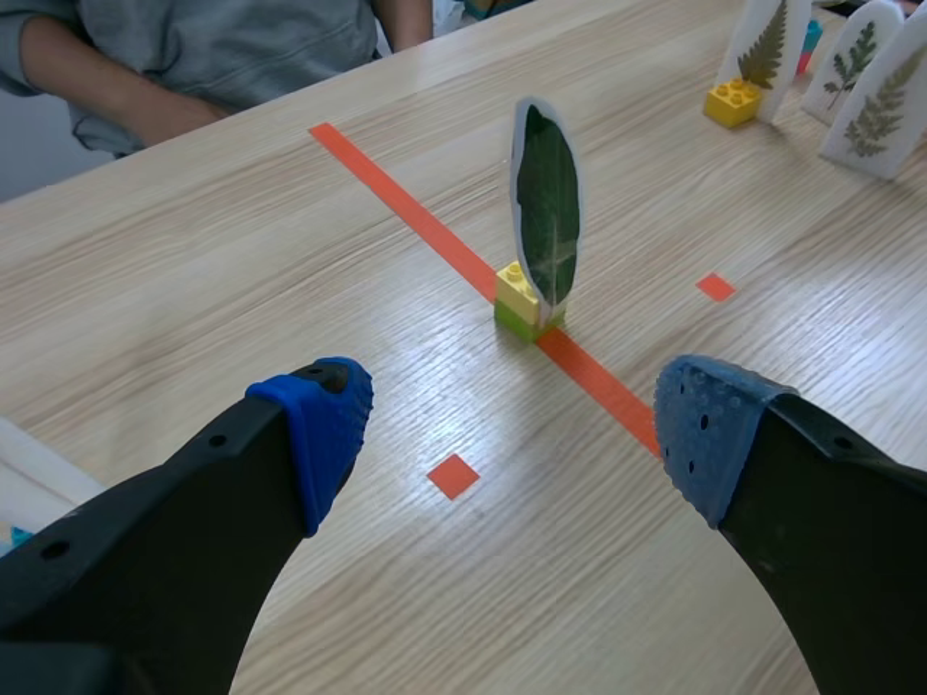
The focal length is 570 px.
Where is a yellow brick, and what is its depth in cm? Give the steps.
Location: (732, 102)
Edges: (708, 92), (755, 112)
Size in the image = √((755 - 708)² + (112 - 92)²) = 51 px
Actual size ≈ 4.4 cm
Distance from the camera = focal length · actual size / size in the image = 570 · 4.4 / 51 = 49.2 cm
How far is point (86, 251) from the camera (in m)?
0.402
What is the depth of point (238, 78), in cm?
64.8
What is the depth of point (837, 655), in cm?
8.5
